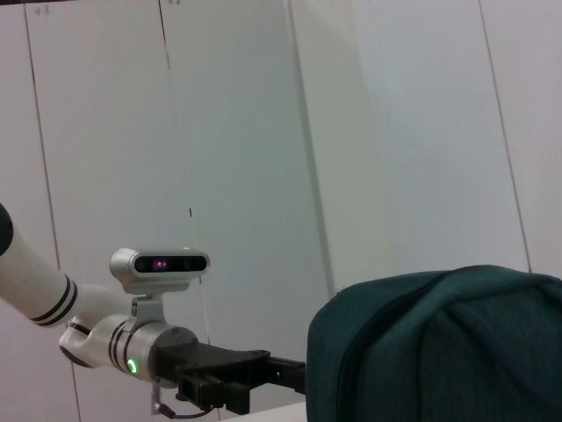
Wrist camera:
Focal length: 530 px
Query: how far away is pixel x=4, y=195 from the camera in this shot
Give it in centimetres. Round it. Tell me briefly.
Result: Pixel x=4, y=195 has a depth from the camera of 143 cm.
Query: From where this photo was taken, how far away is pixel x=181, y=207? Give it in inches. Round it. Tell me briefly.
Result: Along the camera's viewing axis, pixel x=181, y=207 is 57 in out.
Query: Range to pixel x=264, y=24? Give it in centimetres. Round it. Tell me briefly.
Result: From where the picture was taken, pixel x=264, y=24 is about 149 cm away.
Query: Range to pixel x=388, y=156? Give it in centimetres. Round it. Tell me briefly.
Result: The z-distance from the camera to pixel x=388, y=156 is 103 cm.
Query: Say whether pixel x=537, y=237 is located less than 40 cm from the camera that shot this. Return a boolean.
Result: False
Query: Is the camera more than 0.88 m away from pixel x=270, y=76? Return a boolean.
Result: True
